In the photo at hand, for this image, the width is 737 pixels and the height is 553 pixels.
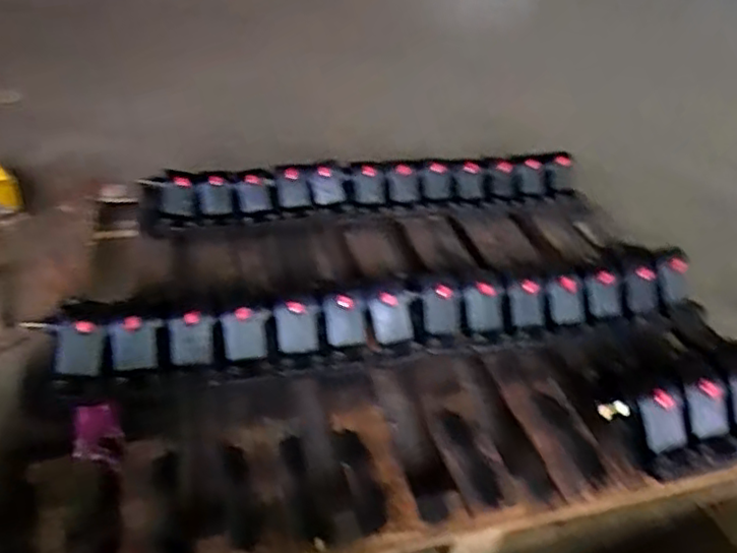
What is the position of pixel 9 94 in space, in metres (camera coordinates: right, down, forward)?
(-1.286, -0.654, 2.378)

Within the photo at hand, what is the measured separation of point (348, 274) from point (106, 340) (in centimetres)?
56.6

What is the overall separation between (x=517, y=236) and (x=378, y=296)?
0.465 metres

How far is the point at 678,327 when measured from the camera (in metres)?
1.213

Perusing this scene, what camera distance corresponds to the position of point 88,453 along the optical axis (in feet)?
3.482

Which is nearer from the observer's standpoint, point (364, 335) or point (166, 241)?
point (364, 335)

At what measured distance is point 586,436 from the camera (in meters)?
1.044

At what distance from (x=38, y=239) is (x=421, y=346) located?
892mm

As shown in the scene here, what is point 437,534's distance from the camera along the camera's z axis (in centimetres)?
87.3

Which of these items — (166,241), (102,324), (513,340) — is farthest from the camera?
(166,241)

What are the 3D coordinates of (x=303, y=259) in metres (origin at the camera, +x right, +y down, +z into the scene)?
(-0.142, -0.037, 1.451)

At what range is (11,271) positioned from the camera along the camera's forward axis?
1427 millimetres

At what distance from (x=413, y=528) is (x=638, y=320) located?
609mm

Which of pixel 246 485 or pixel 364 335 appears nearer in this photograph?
pixel 246 485

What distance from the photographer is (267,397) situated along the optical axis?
108.9 centimetres

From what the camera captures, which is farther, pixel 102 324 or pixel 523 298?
pixel 523 298

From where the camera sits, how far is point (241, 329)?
3.552 feet

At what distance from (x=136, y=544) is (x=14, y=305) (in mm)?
695

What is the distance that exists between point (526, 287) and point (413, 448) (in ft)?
1.151

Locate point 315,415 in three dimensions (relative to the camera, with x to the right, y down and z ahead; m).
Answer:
(-0.088, 0.232, 1.110)

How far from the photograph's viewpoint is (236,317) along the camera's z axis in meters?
1.086

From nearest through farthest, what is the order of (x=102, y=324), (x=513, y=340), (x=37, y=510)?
(x=37, y=510) < (x=102, y=324) < (x=513, y=340)

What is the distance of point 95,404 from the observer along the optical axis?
102.0cm
